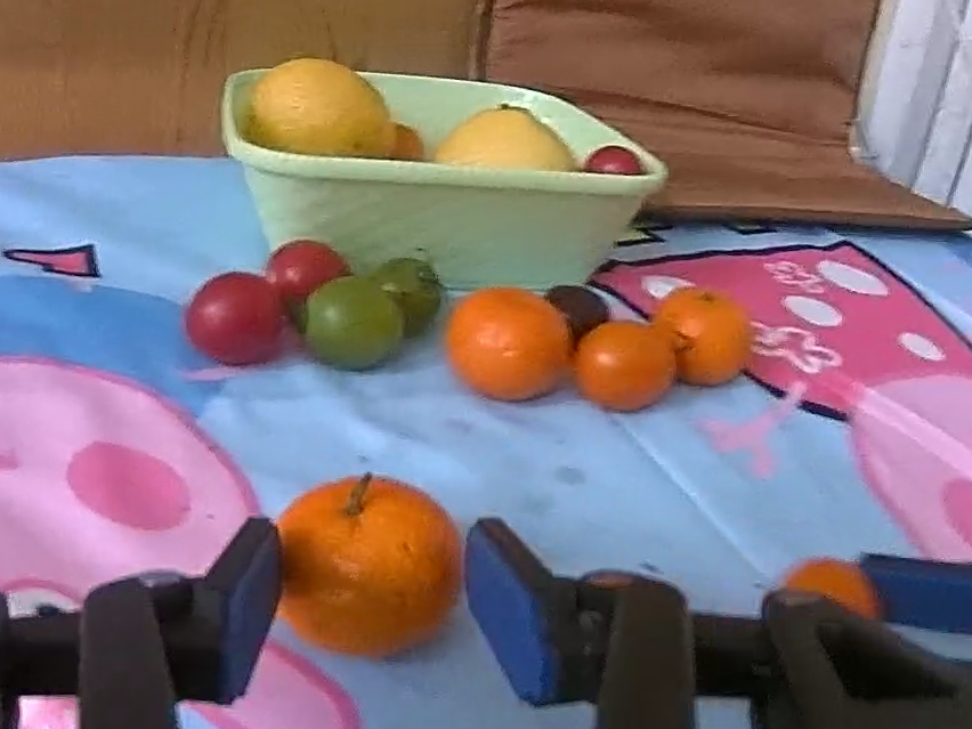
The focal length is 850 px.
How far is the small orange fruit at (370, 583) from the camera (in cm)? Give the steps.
Actual span ≈ 3.5 cm
Edges: (368, 475), (372, 655)
Apparent span = √((372 − 368)² + (655 − 475)²) = 180 px
Depth = focal length × actual span ÷ apparent span = 850 × 3.5 ÷ 180 = 16.5 cm
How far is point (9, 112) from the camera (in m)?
0.44
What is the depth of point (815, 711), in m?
0.07
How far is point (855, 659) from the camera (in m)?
0.08
